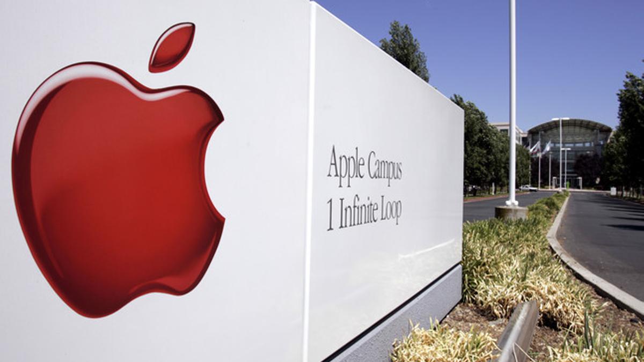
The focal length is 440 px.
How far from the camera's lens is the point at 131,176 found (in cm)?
142

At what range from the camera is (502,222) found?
8.68 metres

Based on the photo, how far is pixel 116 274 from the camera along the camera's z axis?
54.4 inches

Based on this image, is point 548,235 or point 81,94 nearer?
point 81,94

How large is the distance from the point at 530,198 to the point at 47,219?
5301 centimetres

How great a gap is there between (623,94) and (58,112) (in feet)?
88.7

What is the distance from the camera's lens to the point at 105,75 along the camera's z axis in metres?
1.32

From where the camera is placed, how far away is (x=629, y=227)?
1658 cm

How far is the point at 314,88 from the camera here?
2322 millimetres

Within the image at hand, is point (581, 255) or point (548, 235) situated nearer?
point (581, 255)

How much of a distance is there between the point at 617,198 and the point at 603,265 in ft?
184

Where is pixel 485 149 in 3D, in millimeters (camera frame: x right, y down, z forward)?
(12505, -2374, 33594)

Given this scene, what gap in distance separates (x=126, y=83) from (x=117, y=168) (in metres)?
0.27

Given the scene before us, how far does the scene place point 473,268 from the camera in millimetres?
5754

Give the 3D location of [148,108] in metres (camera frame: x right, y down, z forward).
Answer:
(-0.58, -0.24, 1.46)

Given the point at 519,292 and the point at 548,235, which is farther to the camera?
the point at 548,235

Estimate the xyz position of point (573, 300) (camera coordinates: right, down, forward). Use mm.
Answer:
(2749, 1303, 4816)

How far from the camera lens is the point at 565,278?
5.38m

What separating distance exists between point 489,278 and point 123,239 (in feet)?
16.2

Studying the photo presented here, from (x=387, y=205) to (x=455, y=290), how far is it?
2582 mm

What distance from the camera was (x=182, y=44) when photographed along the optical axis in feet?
5.05

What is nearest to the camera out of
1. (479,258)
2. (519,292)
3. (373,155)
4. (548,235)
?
(373,155)

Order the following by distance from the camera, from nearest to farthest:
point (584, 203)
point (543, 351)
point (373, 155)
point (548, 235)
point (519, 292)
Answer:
point (373, 155) < point (543, 351) < point (519, 292) < point (548, 235) < point (584, 203)
